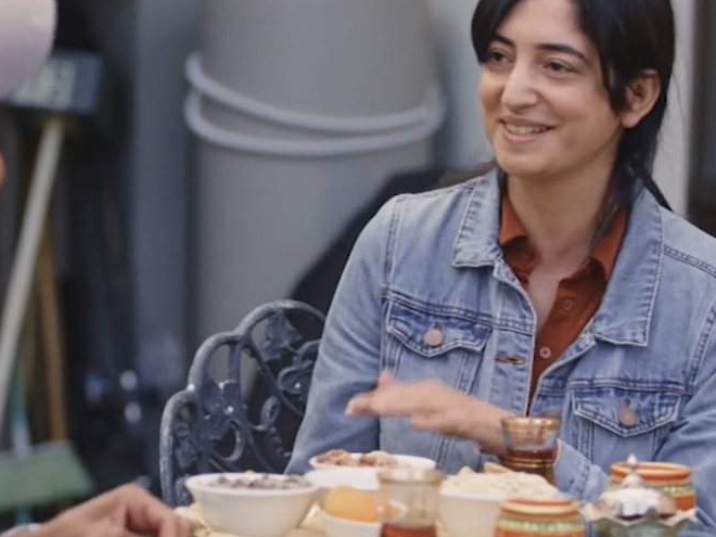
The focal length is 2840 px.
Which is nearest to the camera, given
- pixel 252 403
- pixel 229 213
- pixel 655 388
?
pixel 655 388

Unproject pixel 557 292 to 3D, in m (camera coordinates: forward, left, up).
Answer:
(4.42, -0.31, -0.04)

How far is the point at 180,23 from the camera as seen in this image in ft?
28.5

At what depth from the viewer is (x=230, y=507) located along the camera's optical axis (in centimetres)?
340

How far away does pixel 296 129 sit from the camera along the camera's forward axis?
811 cm

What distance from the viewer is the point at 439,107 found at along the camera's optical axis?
8.24 meters

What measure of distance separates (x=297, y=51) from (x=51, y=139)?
782 millimetres

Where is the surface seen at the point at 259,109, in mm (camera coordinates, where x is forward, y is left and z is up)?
(8077, 279, 453)

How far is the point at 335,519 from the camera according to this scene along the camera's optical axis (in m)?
3.44

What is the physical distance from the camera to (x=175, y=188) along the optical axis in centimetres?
889

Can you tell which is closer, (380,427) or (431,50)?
(380,427)

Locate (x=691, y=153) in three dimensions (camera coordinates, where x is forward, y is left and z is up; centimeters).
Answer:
(1110, -130, 45)

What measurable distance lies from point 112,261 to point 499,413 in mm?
5128

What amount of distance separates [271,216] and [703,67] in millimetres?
4019

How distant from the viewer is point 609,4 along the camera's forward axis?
14.2 ft

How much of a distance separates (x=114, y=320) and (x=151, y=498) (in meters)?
5.43

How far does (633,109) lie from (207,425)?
0.88 metres

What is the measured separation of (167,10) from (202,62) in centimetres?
44

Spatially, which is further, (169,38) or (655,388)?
(169,38)

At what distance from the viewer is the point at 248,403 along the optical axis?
6.92 meters

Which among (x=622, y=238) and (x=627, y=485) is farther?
(x=622, y=238)

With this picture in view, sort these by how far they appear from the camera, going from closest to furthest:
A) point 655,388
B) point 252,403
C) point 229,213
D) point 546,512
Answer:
point 546,512 < point 655,388 < point 252,403 < point 229,213

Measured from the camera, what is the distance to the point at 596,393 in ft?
13.9
